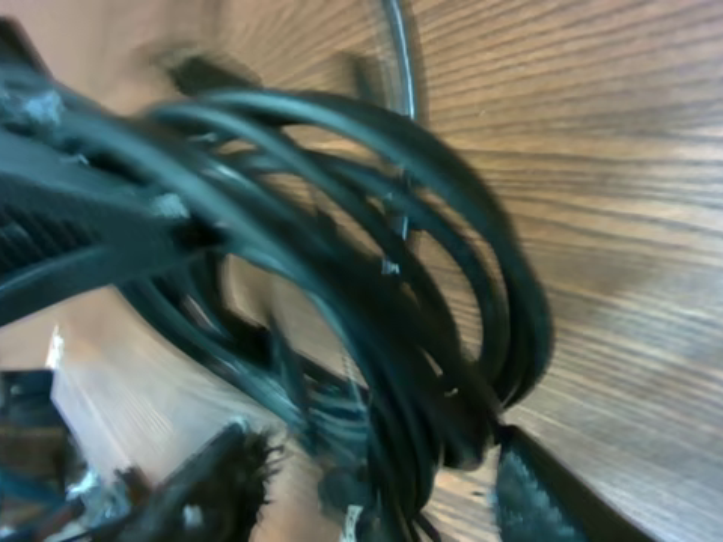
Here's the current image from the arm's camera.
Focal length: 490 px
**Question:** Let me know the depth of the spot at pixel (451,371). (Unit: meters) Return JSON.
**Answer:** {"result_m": 0.089}

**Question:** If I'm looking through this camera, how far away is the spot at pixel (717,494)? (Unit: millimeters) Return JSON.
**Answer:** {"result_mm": 169}

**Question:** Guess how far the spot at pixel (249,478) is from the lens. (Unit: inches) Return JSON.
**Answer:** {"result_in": 3.1}

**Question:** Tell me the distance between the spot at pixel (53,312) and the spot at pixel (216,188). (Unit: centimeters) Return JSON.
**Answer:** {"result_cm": 98.5}

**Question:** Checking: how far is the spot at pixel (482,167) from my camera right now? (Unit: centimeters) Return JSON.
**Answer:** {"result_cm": 25.6}

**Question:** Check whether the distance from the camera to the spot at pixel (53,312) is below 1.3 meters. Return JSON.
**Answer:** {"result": true}

